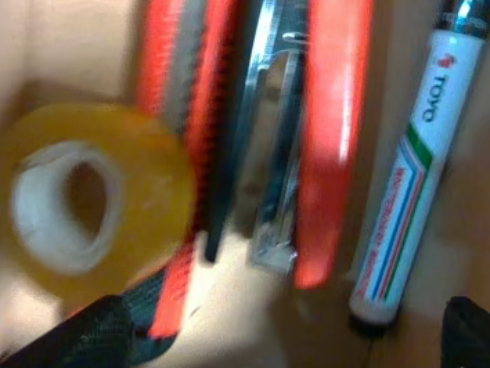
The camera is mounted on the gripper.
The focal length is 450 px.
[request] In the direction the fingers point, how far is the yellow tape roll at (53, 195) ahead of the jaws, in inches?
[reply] I'd say 1.4 inches.
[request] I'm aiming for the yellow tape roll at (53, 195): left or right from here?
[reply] Left!
